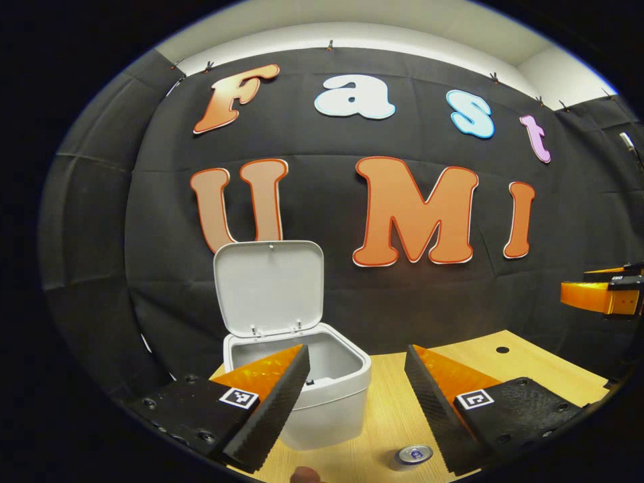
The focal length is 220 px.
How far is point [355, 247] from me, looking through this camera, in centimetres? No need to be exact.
Relative to the camera, point [355, 247] sits at a depth of 59 cm.
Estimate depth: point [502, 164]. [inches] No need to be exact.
From the lens, point [502, 164] is about 20 in away.
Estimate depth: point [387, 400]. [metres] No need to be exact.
The estimated depth of point [387, 400] from the camera is 0.44 m.
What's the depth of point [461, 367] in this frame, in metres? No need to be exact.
The z-distance from the camera to point [461, 367] is 0.08 m.
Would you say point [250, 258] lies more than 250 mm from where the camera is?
yes
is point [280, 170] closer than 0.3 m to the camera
no
